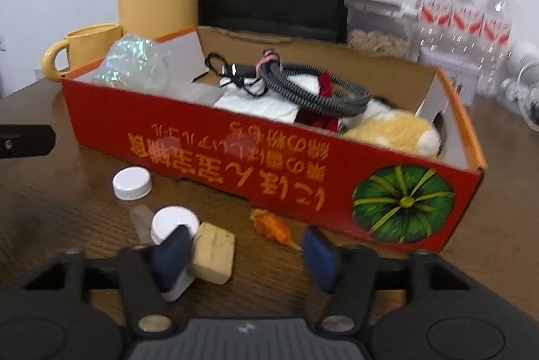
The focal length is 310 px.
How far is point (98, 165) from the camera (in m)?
0.251
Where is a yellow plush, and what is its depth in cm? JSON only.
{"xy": [394, 132], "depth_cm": 19.6}
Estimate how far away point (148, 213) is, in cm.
20.1
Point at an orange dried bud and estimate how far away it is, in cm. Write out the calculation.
Position in the image: (270, 226)
Edge pixels: (249, 214), (293, 239)
Size in the image = √((293 − 249)² + (239 − 214)²) = 51 px
Actual size ≈ 3.2 cm
Depth = focal length × actual size ÷ size in the image = 310 × 3.2 ÷ 51 = 19.5 cm
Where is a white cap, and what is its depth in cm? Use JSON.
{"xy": [131, 183], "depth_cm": 21.6}
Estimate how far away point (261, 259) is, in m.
0.176
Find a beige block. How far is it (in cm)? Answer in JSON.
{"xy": [214, 252], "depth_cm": 15.4}
